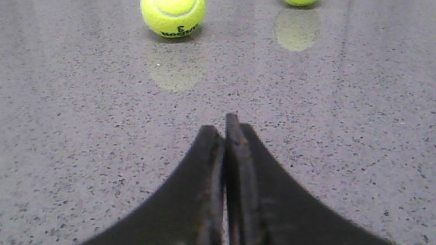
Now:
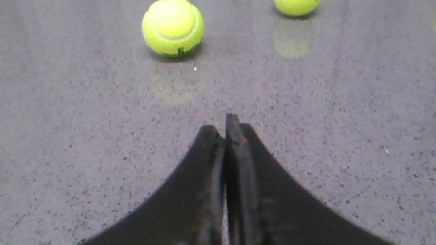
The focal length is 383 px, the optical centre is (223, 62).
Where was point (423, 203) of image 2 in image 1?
out of view
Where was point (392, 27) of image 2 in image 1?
[400, 16]
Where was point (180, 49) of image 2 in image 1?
[180, 28]
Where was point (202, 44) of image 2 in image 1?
[203, 27]
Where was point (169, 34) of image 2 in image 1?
[169, 9]
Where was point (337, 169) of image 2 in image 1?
[349, 138]
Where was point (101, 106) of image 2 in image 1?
[94, 79]
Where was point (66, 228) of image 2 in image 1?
[49, 190]
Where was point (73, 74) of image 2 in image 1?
[66, 51]
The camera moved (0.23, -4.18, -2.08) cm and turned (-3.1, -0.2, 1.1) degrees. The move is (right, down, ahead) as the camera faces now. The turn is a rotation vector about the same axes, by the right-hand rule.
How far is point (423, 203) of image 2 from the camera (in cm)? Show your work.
Match in image 1: out of view, so can't triangulate
Depth ≈ 24.9 cm
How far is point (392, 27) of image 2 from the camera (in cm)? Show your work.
Match in image 1: (400, 16)
Lens distortion: small
With the camera's turn undone = (400, 16) rotated by (3.1, 0.2, -1.1) degrees = (402, -9)
Disparity in y = -9 - 27 = -36 px
Pixels from centre = -9 - 62 = -71 px
Depth = (focal length × move down - pixels from centre × move ahead) / disparity = (383 × (-4.18) - (-71) × (-2.08)) / (-36) = (-1600.94 - 147.68) / (-36) = -1748.62 / (-36) = 48.6 cm
